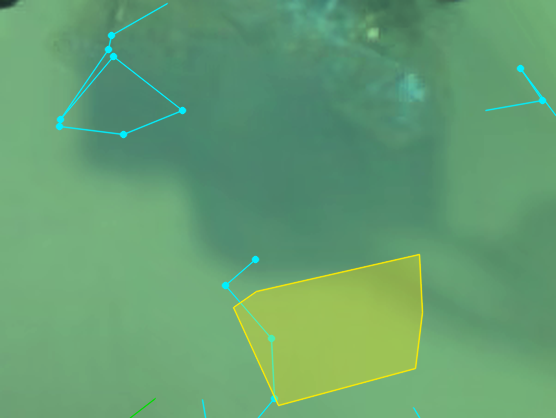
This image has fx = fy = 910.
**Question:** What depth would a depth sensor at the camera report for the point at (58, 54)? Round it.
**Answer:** Approximately 14 centimeters

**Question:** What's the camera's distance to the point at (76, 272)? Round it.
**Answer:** Approximately 13 centimeters

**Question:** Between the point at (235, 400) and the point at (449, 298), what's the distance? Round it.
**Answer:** Approximately 3 centimeters

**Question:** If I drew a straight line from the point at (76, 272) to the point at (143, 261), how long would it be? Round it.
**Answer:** Approximately 1 centimeter

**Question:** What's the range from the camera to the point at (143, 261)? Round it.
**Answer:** Approximately 13 centimeters

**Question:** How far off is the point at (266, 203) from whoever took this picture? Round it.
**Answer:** Approximately 13 centimeters

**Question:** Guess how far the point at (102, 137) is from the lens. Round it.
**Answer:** Approximately 14 centimeters

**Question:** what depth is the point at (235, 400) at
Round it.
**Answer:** Approximately 12 centimeters

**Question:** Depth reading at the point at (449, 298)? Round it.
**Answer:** Approximately 12 centimeters

